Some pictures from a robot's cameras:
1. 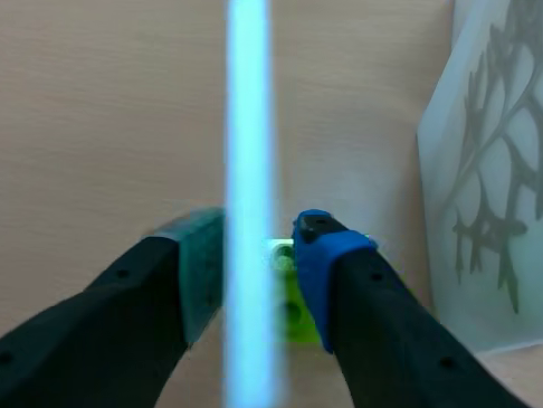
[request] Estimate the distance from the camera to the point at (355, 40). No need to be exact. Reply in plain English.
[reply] The camera sees the point at (355, 40) at a depth of 8 in.
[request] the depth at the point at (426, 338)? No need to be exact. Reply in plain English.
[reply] The z-distance from the camera to the point at (426, 338) is 3 in.
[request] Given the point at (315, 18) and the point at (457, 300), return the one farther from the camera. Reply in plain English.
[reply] Checking the point at (315, 18) against the point at (457, 300), the farther from the camera turns out to be the point at (315, 18).
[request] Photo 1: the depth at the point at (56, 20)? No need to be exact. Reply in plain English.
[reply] The point at (56, 20) lies at roughly 9 in from the camera.
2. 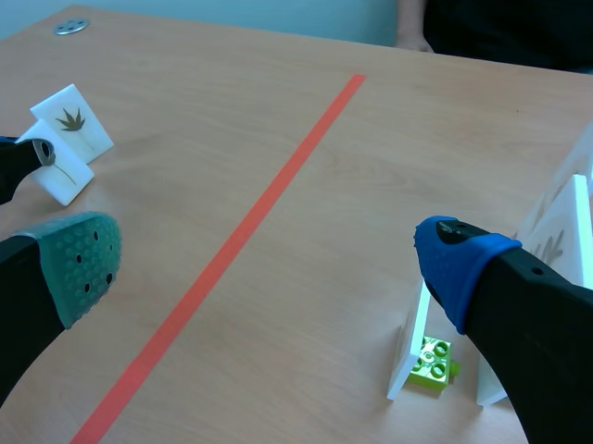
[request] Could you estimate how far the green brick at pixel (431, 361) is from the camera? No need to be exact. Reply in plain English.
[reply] By my estimate, the green brick at pixel (431, 361) is 11 in from the camera.
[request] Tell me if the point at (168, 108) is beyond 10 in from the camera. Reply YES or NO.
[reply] YES
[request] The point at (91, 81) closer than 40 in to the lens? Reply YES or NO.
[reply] YES
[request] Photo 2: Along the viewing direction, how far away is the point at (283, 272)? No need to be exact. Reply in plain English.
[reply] Along the camera's viewing axis, the point at (283, 272) is 14 in out.
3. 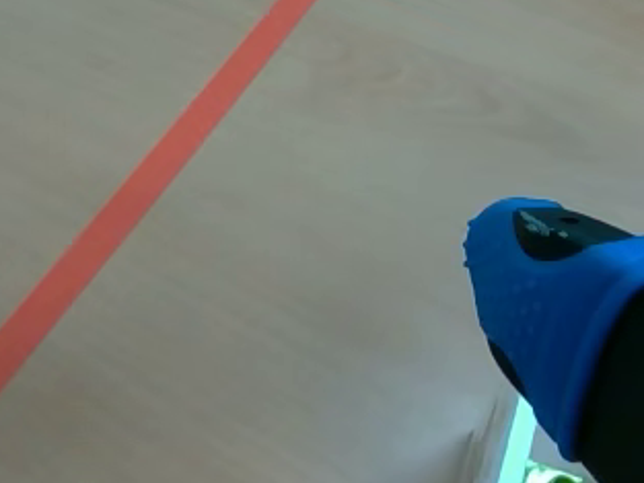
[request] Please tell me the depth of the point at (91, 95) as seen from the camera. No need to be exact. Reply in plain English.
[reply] By my estimate, the point at (91, 95) is 16 in from the camera.
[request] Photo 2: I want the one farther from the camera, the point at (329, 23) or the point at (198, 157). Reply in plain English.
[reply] From the camera's viewpoint, the farther of the point at (329, 23) and the point at (198, 157) is the point at (329, 23).
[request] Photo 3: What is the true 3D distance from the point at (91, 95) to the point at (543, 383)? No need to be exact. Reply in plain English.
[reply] The real-world distance between the point at (91, 95) and the point at (543, 383) is approximately 14 in.
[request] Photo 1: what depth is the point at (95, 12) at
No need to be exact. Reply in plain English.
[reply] The distance from the camera to the point at (95, 12) comes out to 9 in.
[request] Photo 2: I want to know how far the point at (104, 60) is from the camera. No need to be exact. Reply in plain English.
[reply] The distance from the camera to the point at (104, 60) is 26 in.
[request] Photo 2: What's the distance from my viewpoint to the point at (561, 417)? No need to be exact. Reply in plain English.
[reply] The range from the camera to the point at (561, 417) is 3 in.
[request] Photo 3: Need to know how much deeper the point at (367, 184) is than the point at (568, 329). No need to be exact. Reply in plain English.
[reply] The depth offset of the point at (367, 184) relative to the point at (568, 329) is 11 in.
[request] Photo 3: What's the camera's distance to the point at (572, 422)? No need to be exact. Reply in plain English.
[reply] The point at (572, 422) is at a depth of 4 in.
